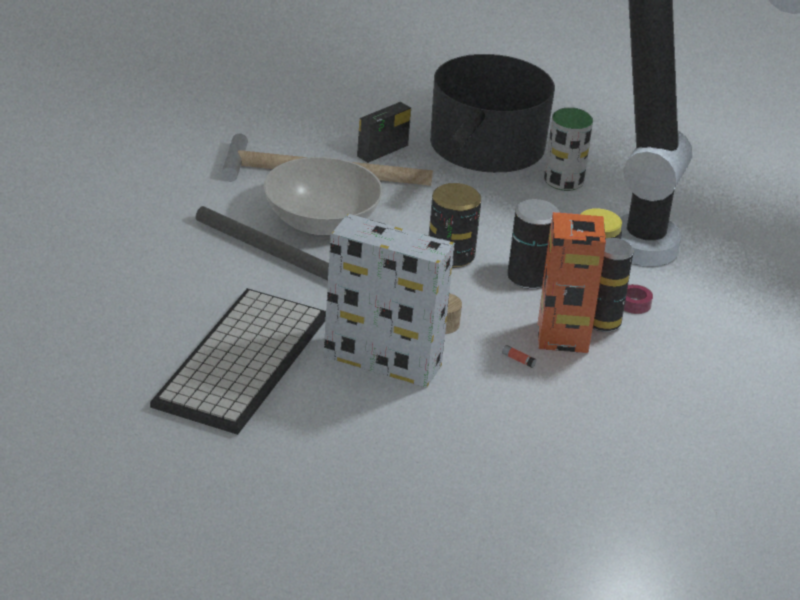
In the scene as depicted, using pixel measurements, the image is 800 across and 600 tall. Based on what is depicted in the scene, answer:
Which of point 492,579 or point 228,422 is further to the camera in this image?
point 228,422

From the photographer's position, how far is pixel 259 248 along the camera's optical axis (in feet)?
9.483

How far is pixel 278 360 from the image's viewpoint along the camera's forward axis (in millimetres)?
2647

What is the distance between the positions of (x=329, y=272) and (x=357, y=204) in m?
0.410

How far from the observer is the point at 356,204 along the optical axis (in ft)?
9.848

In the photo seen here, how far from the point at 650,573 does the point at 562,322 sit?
0.467 metres

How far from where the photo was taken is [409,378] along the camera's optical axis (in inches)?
104.33

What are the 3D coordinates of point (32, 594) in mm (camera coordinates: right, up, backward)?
(-433, -347, -2262)

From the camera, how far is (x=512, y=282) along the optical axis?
9.419 feet

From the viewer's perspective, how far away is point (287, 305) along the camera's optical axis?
2.757 m

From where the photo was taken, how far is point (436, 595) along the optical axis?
2.310 meters

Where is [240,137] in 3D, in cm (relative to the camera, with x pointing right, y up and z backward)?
(-25.9, 26.4, -312.3)

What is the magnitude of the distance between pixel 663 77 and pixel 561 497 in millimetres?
682

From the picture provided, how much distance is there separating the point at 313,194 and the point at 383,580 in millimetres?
869

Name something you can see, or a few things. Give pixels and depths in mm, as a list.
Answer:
- box [571,282]: 2674 mm
- can [613,285]: 2737 mm

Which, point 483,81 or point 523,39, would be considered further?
point 523,39

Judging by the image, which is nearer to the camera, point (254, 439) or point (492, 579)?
point (492, 579)

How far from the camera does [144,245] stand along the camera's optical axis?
113.76 inches
